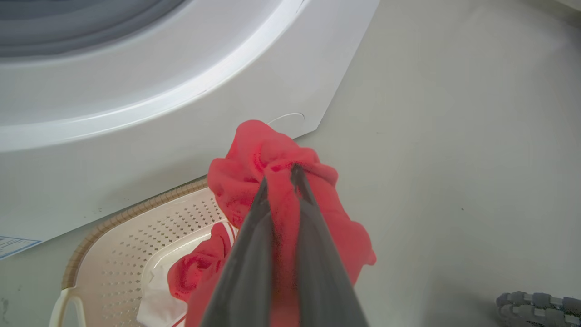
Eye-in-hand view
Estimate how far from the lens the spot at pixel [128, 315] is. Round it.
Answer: Its depth is about 0.29 metres.
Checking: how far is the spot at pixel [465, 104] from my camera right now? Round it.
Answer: It's 0.65 metres away.
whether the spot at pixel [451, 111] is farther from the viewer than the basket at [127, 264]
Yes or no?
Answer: Yes
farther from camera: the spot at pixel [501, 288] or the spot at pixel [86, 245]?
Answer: The spot at pixel [501, 288] is more distant.
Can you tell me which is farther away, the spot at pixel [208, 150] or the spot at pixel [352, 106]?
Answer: I'd go with the spot at pixel [352, 106].
